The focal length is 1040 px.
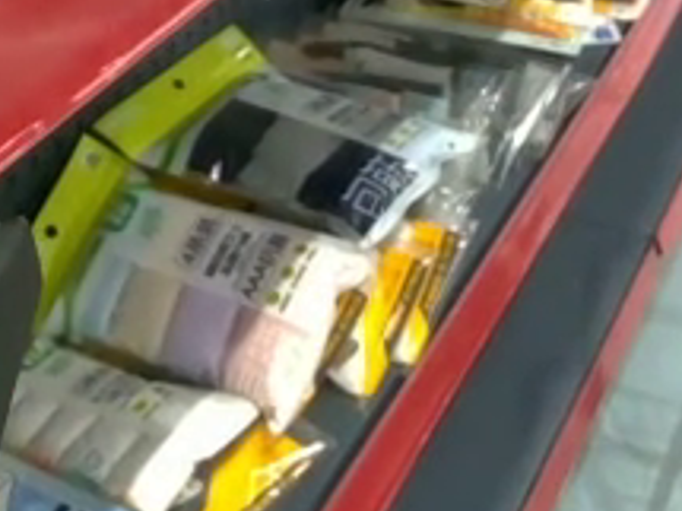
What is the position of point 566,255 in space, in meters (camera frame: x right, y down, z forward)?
(0.275, 0.003, 1.287)

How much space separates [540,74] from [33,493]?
564mm

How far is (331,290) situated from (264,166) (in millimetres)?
114

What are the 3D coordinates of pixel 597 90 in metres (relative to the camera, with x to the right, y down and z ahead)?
(0.226, -0.143, 0.929)

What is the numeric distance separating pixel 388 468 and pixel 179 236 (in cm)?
20.7

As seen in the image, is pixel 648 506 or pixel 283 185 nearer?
pixel 283 185

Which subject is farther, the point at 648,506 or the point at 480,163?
the point at 648,506

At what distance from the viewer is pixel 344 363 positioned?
0.679m

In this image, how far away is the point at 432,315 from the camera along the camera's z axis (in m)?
0.715

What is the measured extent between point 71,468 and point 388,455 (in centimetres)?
19.7

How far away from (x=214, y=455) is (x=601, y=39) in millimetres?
598

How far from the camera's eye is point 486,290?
0.759 meters

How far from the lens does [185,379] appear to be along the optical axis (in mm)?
667

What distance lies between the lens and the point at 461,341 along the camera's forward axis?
73.1cm

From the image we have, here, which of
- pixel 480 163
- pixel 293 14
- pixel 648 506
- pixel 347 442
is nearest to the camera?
pixel 347 442

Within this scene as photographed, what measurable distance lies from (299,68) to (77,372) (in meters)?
0.359

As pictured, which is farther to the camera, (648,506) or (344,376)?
(648,506)

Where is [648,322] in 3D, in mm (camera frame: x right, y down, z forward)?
(406, 92, 1382)

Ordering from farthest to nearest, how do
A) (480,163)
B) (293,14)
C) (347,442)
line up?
1. (293,14)
2. (480,163)
3. (347,442)

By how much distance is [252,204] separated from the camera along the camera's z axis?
71.8cm

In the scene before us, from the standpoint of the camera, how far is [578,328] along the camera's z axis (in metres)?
1.208

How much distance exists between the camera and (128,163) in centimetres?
75.6

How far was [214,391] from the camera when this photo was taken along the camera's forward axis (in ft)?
2.142
